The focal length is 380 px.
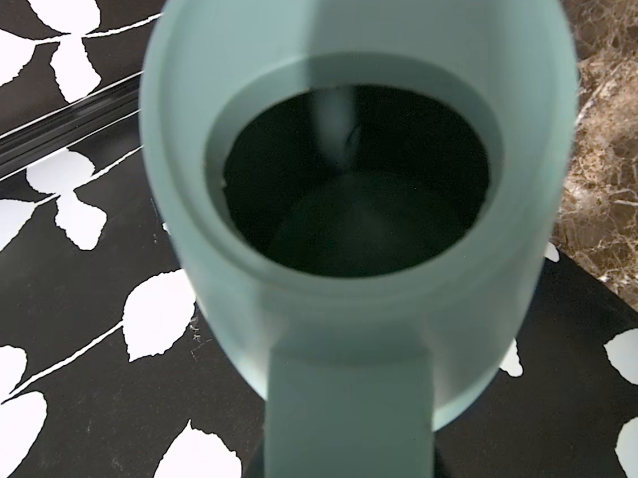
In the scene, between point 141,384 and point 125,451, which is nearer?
point 125,451

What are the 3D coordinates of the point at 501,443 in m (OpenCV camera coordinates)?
(0.174, 0.181, 0.352)

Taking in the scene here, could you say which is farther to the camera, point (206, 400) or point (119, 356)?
point (119, 356)

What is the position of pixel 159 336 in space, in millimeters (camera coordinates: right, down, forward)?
(-164, 94, 417)

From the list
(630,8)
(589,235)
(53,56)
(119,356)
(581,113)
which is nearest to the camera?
(630,8)

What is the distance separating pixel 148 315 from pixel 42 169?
26.9 centimetres

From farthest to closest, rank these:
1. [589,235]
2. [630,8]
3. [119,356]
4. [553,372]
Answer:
[119,356] > [553,372] > [589,235] > [630,8]

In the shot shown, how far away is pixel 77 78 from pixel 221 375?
427 millimetres

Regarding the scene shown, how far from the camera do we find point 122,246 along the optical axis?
1.549 ft

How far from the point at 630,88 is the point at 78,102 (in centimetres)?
64.1

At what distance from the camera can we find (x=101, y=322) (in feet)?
1.40

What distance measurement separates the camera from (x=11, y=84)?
496 mm

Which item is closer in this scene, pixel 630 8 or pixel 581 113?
pixel 630 8

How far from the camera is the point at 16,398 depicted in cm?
39.5

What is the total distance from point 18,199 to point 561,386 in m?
0.67

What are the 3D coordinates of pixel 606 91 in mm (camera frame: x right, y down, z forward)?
(221, -106, 268)

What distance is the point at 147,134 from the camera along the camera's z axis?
0.225 ft

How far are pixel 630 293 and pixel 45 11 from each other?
0.70 metres

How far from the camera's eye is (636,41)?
23.6cm

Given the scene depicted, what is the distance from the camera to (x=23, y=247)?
479 mm

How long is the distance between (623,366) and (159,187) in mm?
483

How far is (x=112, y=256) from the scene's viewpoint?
0.47 m

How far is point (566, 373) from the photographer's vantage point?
0.38 metres
